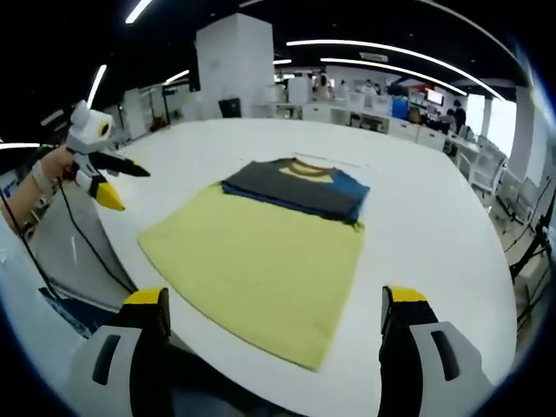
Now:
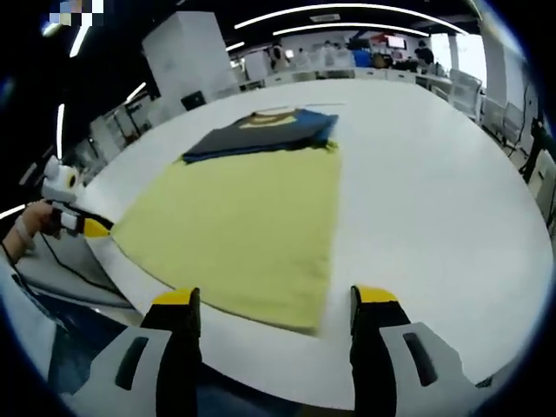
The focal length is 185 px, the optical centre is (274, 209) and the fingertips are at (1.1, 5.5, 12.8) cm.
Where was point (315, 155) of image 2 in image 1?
[343, 232]
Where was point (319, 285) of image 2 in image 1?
[326, 341]
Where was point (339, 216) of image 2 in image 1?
[350, 296]
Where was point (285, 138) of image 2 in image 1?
[322, 205]
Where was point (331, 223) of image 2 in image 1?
[343, 301]
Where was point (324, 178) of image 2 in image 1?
[346, 259]
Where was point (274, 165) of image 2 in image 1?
[305, 228]
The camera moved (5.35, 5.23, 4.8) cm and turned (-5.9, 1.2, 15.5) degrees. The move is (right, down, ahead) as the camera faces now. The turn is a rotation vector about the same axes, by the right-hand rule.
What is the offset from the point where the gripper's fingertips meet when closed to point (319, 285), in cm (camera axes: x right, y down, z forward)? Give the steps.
Match in image 1: (326, 341)
Lens distortion: too large to triangulate
Depth ≈ 12.1 cm
Right of the camera ≈ 3.3 cm
Down from the camera ≈ 5.4 cm
Offset = (right, down, depth) - fingertips = (3.3, 5.4, 12.1) - (1.1, 5.5, 12.8) = (2.2, -0.1, -0.7) cm
If I closed now, would that point be between the fingertips? maybe
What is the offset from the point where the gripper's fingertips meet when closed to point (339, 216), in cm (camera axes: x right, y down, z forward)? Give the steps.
Match in image 1: (350, 296)
Lens distortion: too large to triangulate
Depth ≈ 16.2 cm
Right of the camera ≈ 6.0 cm
Down from the camera ≈ 0.7 cm
Offset = (right, down, depth) - fingertips = (6.0, 0.7, 16.2) - (1.1, 5.5, 12.8) = (4.9, -4.8, 3.4) cm
If I closed now, would that point be between the fingertips? no
